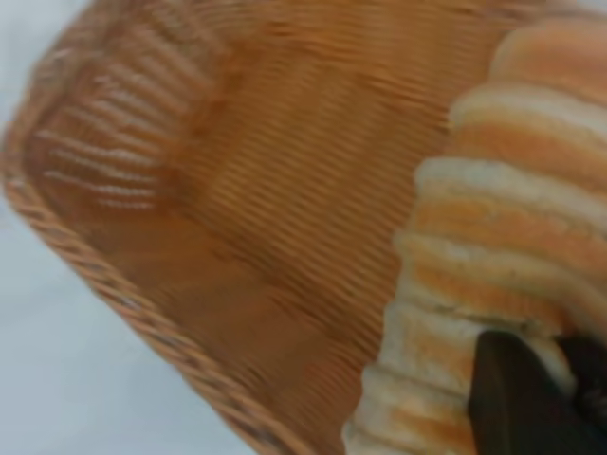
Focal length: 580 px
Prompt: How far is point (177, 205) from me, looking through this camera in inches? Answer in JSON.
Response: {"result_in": 13.8}

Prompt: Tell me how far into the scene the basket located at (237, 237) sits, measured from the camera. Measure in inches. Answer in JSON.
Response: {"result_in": 13.0}

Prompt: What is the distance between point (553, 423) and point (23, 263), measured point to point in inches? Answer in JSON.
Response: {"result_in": 14.3}

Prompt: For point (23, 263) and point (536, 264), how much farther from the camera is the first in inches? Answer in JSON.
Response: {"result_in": 10.6}

